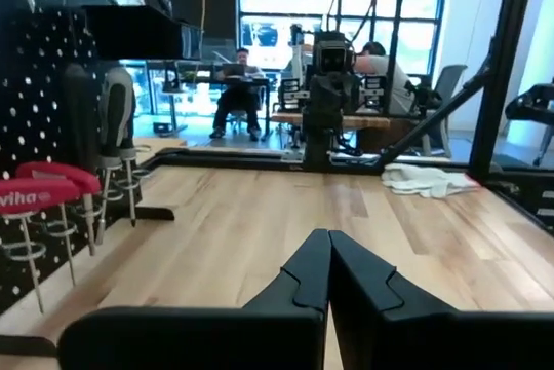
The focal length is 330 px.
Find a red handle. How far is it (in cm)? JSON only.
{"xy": [17, 195], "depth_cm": 26.8}
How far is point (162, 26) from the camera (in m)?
0.438
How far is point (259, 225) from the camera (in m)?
0.450
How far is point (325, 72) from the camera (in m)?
0.540
